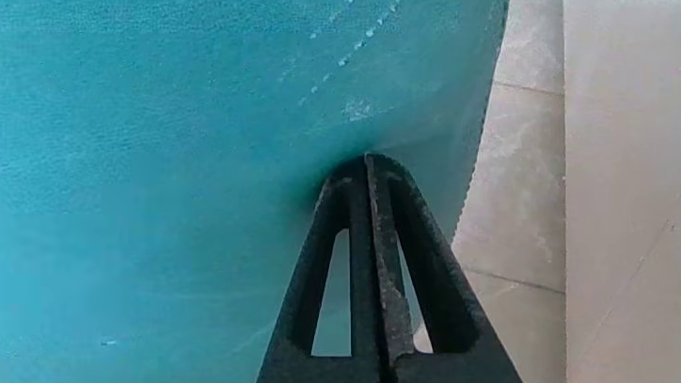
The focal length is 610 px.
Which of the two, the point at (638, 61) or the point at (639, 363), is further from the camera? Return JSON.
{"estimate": "point at (638, 61)"}
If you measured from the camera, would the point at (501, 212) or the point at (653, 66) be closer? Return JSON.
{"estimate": "point at (653, 66)"}
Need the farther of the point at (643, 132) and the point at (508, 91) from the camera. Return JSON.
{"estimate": "point at (508, 91)"}
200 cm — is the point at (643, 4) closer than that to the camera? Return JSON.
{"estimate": true}
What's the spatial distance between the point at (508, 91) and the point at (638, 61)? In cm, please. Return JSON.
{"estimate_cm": 65.8}
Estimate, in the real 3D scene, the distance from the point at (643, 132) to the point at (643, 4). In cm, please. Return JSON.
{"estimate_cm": 23.1}
